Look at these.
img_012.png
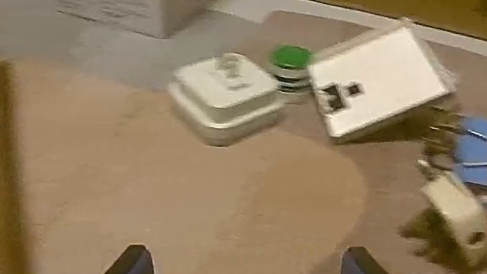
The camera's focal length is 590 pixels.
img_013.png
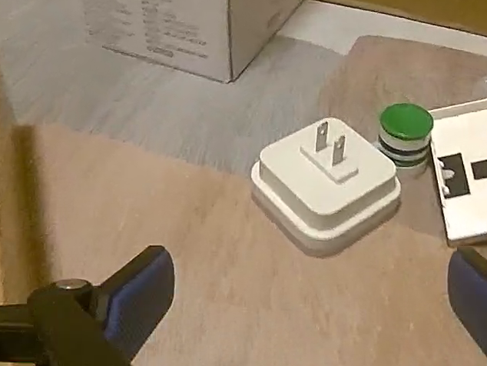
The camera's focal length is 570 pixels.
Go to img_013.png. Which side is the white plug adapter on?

right

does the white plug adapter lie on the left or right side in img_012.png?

right

